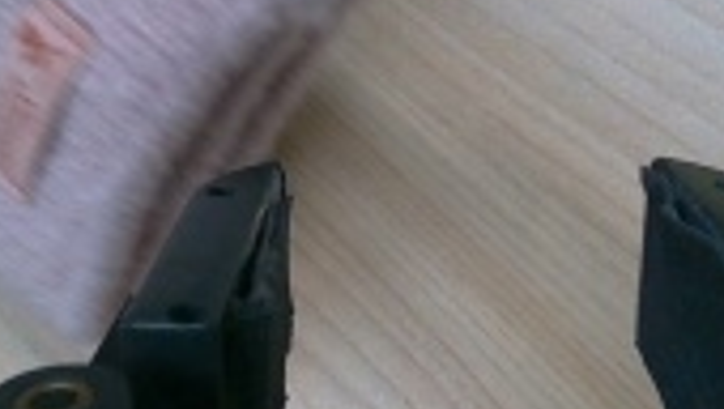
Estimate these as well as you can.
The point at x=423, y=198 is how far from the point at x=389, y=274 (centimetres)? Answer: 1.6 centimetres
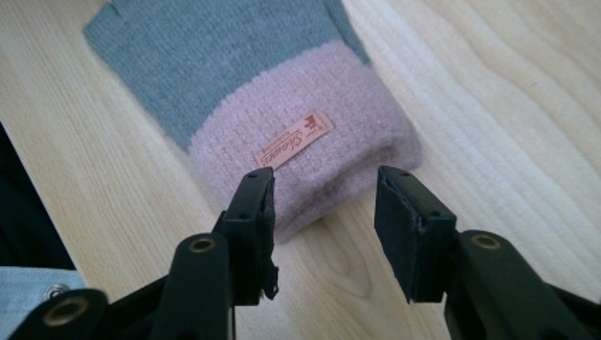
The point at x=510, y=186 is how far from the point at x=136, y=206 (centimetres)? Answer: 18.1 centimetres
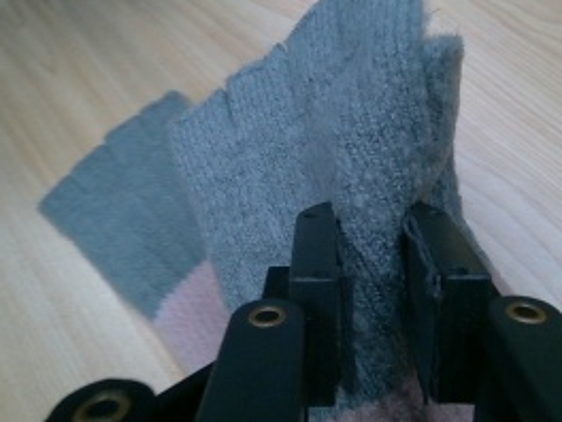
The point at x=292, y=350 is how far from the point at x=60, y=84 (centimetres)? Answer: 27.9 centimetres
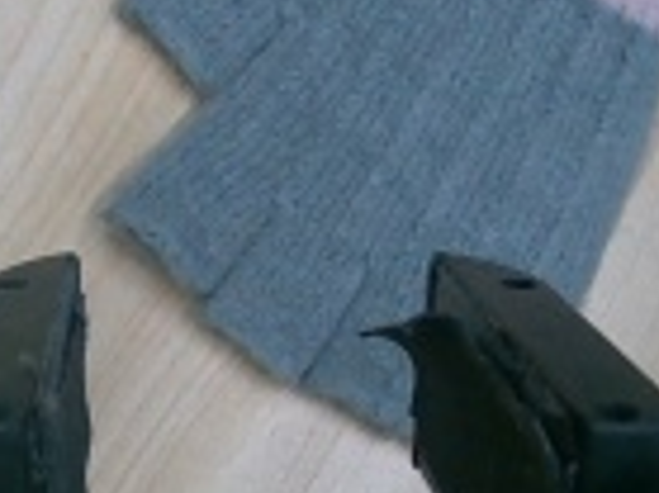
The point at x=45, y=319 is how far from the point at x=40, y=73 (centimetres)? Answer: 11.4 centimetres
